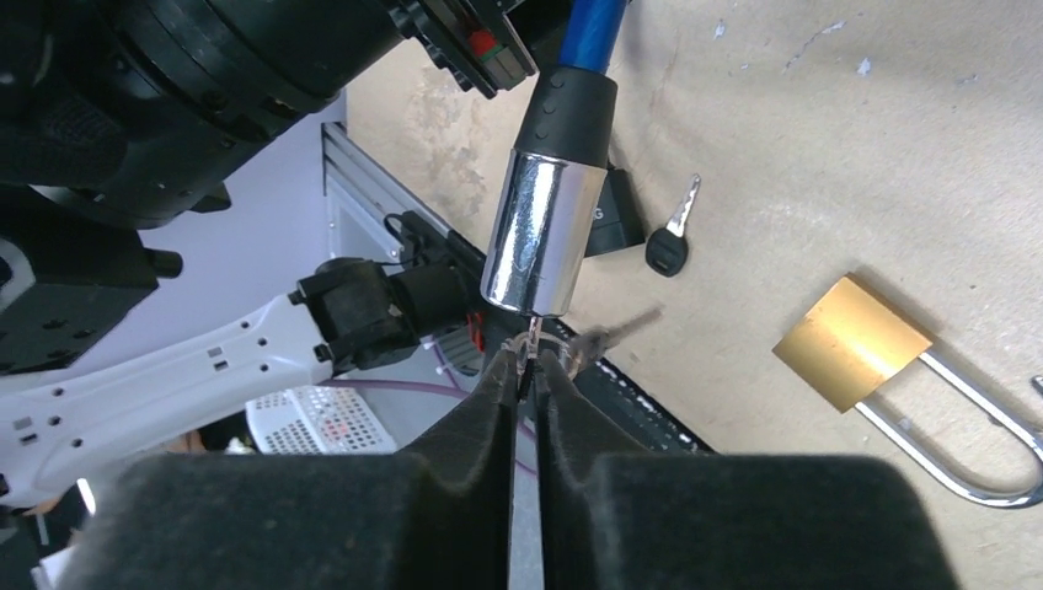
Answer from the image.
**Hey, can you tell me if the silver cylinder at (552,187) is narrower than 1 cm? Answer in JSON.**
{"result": false}

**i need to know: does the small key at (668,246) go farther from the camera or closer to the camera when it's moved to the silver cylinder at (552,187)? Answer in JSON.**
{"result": "closer"}

